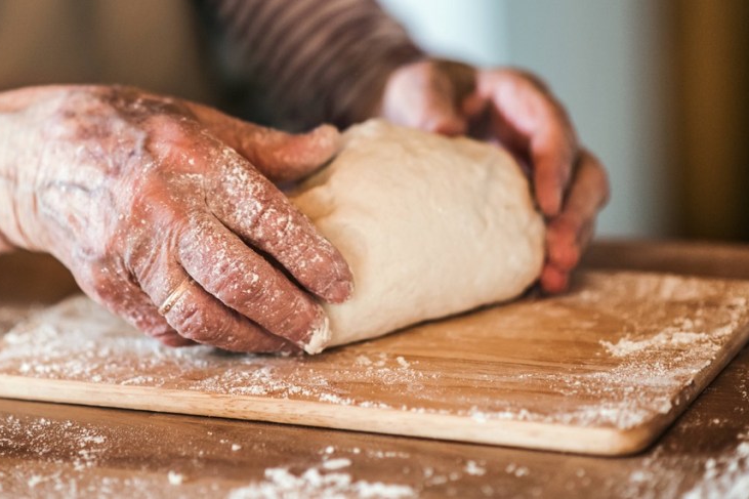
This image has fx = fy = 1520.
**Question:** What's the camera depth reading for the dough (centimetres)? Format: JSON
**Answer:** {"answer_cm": 67}

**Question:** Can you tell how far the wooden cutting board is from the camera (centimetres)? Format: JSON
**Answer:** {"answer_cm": 62}

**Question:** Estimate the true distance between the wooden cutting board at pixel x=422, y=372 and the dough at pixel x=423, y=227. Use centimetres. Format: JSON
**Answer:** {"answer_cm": 8}

